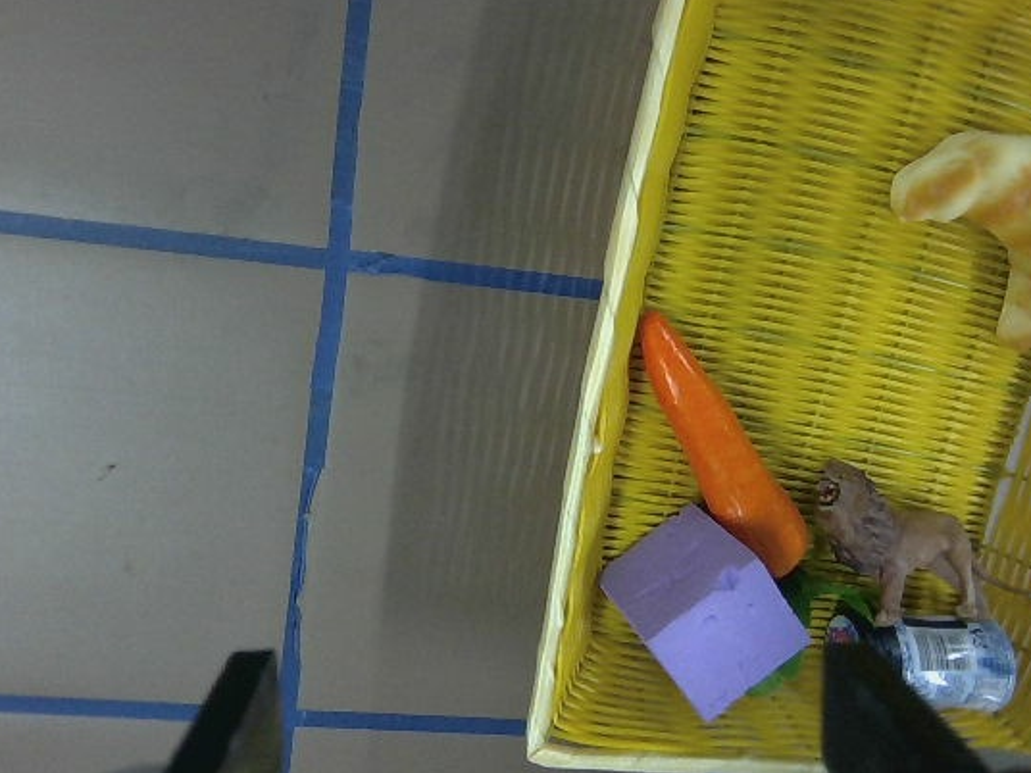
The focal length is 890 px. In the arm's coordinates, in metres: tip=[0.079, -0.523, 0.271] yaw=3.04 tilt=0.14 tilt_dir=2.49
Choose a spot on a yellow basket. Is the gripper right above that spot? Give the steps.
Yellow basket: pixel (845, 25)
Spot straight below the gripper: (441, 370)
Gap right in the picture ≈ 0.185 m
Gap up in the picture ≈ 0.153 m
Picture right, in the arm's axes = (cos(yaw), sin(yaw)) = (cos(3.04), sin(3.04)) = (-0.995, 0.101)
Picture up, in the arm's axes = (-sin(yaw), cos(yaw)) = (-0.101, -0.995)
Move = gap right · picture right + gap up · picture up = 0.185 · (-0.995, 0.101) + 0.153 · (-0.101, -0.995) = (-0.200, -0.134) m
Target = tip + move = (0.079, -0.523) + (-0.200, -0.134) = (-0.121, -0.657) m
Distance to move = √((-0.200)² + (-0.134)²) = 0.241 m
Lined up (within 0.02 m)? 0.241 ≥ 0.02, so no
